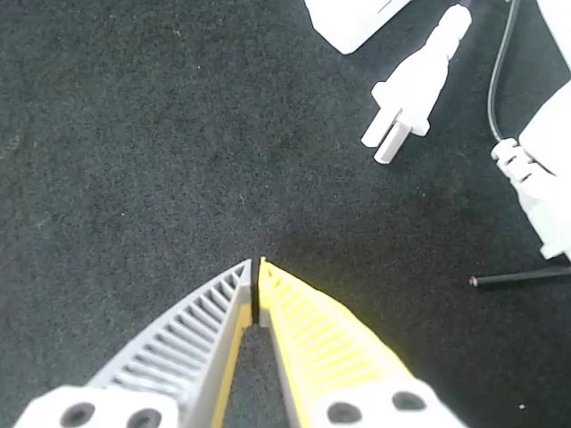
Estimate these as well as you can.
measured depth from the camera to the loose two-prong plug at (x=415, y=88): 13cm
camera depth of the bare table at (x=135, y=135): 16cm
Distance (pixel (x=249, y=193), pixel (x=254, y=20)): 7cm
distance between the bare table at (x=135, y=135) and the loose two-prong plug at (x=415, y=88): 10cm
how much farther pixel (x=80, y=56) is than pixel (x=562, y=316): 4cm
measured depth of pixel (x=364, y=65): 15cm
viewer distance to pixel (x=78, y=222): 16cm
